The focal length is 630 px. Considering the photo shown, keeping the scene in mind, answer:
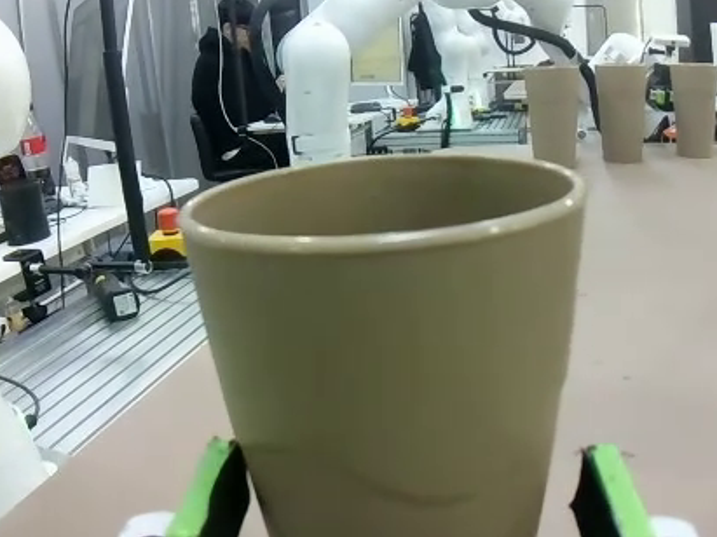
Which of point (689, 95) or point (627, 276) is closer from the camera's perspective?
point (627, 276)

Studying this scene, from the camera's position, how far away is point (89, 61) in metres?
1.245

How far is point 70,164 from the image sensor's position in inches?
50.51

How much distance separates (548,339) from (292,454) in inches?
1.81

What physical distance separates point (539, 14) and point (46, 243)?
97.4 centimetres

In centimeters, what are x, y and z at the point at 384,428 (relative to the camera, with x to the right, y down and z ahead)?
(0.4, 2.4, 9.2)

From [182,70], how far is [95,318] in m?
4.200

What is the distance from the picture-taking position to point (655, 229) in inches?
24.30

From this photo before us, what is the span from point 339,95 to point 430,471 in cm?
97.0

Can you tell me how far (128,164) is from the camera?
774 mm

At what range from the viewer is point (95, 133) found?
1.217 m

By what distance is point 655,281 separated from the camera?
0.480 metres

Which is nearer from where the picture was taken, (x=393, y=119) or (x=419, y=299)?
(x=419, y=299)

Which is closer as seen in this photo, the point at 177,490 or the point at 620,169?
the point at 177,490

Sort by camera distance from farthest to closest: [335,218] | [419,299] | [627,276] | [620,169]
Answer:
[620,169]
[627,276]
[335,218]
[419,299]

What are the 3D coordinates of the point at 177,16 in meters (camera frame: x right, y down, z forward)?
(-1.417, -1.956, 4.454)

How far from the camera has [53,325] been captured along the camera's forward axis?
0.885 m

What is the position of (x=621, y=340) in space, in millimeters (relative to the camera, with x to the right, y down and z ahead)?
(178, 49, 395)

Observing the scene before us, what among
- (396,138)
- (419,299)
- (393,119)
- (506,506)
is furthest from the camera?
(393,119)

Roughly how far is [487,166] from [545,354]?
4.8cm

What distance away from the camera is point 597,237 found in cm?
60.7

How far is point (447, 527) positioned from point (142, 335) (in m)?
0.790

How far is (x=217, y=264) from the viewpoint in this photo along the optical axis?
3.58 inches
